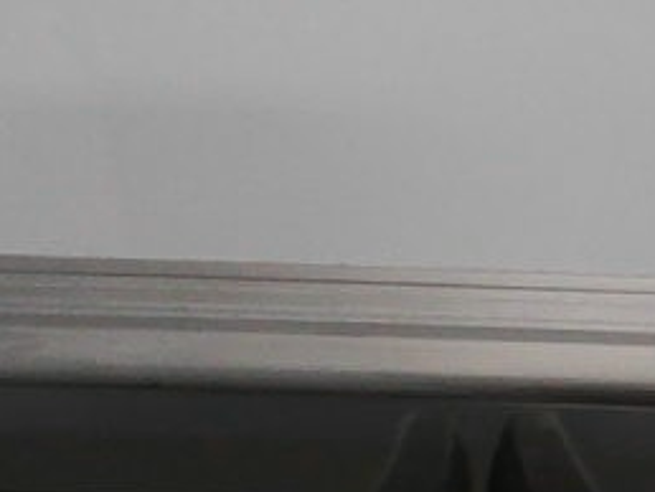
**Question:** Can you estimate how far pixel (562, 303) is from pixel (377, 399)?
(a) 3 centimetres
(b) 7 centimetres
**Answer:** (a)

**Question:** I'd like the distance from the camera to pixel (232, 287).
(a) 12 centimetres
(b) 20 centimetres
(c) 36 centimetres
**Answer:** (b)

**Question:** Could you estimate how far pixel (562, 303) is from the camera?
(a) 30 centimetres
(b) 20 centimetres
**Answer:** (b)

